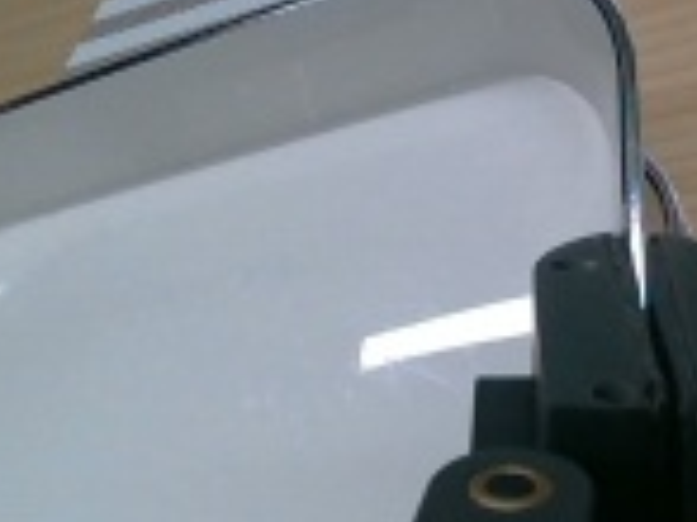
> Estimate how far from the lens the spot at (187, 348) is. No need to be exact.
18 centimetres
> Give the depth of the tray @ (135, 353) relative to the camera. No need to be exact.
18 centimetres
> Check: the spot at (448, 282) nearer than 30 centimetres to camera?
Yes
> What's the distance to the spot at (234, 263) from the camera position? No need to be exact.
18 centimetres
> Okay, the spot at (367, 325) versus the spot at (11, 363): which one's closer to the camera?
The spot at (367, 325)
